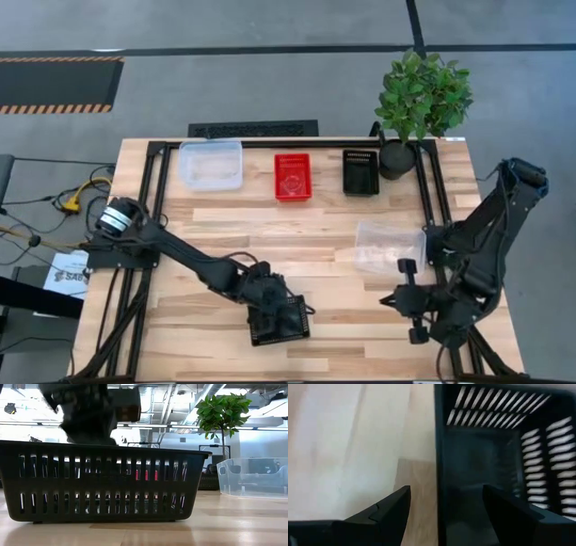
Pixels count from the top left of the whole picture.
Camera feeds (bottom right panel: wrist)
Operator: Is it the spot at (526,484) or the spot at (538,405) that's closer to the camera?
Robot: spot at (538,405)
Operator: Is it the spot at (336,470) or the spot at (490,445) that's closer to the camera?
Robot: spot at (336,470)
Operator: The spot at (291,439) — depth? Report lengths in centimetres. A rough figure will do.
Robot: 12
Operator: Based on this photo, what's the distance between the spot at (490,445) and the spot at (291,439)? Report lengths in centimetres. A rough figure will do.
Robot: 18
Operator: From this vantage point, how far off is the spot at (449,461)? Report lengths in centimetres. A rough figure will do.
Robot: 14
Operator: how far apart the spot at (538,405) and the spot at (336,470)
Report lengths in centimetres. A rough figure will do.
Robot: 18
